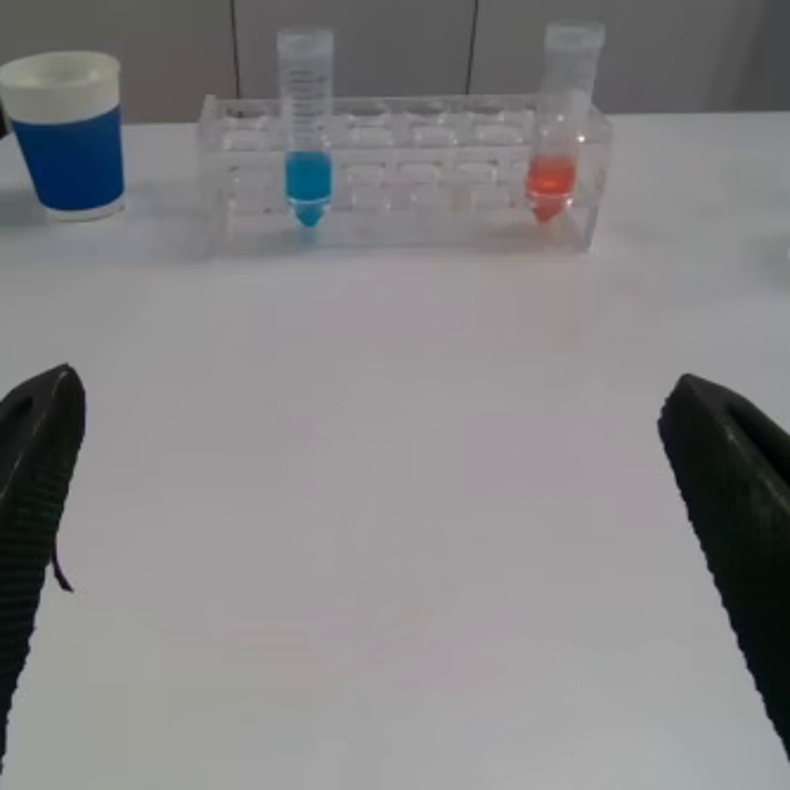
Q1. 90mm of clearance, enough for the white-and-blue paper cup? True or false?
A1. true

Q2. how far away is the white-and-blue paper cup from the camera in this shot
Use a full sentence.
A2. The distance from the camera to the white-and-blue paper cup comes out to 452mm.

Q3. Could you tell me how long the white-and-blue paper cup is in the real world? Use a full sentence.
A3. The overall length of the white-and-blue paper cup works out to 108mm.

